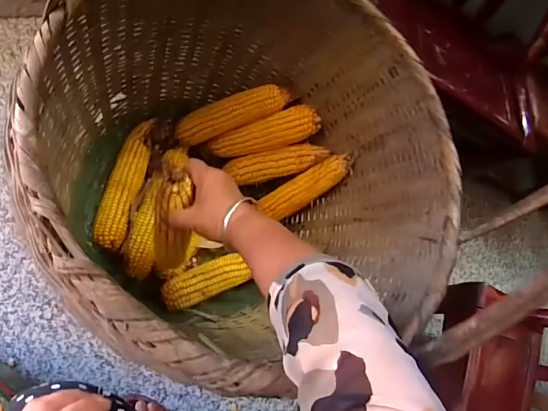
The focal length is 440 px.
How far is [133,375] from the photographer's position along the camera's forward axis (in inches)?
25.04

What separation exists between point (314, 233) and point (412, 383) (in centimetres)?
48.1

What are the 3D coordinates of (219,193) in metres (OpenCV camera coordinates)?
(-0.057, -0.013, 0.458)

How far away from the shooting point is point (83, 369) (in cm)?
60.8

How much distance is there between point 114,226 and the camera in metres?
0.620

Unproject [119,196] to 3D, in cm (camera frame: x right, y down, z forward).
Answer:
(-23.3, -1.7, 63.9)

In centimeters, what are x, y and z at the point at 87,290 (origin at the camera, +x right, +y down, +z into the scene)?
(-13.1, 5.9, 28.4)

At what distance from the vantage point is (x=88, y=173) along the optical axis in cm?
64.4

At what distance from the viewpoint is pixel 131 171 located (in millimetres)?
659

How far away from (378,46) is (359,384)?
1.462 ft

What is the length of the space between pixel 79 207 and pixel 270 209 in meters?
0.307

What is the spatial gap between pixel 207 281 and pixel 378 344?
417 millimetres

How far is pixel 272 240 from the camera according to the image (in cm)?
39.8

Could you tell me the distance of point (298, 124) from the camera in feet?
2.212

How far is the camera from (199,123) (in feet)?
2.300

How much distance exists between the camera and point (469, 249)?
1062 mm

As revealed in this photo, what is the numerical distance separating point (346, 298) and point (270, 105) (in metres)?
0.425
